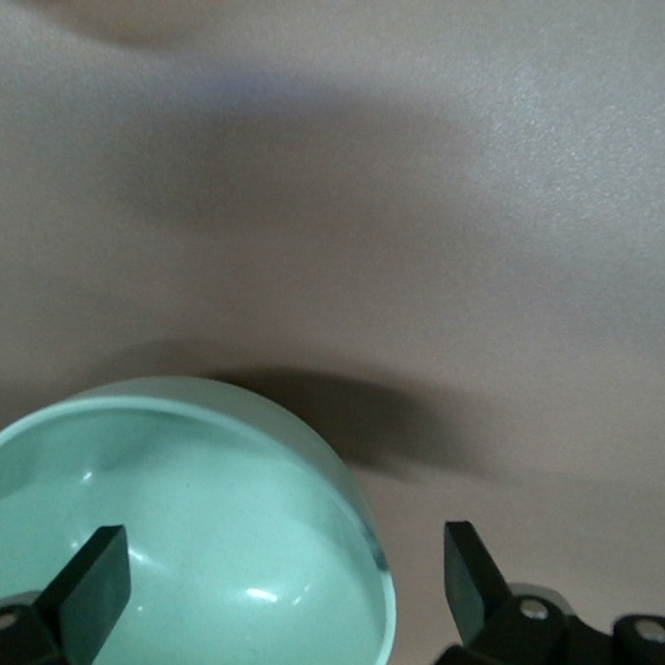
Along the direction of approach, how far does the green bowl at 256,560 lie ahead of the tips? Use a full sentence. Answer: The along-axis distance from the fingertips to the green bowl at 256,560 works out to 0.03 m.
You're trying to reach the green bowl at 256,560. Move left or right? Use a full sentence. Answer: To line up with the green bowl at 256,560, the gripper must shift left.
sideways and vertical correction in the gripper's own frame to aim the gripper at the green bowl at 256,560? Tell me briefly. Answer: Shift 0.01 m to the left and 0.03 m down.
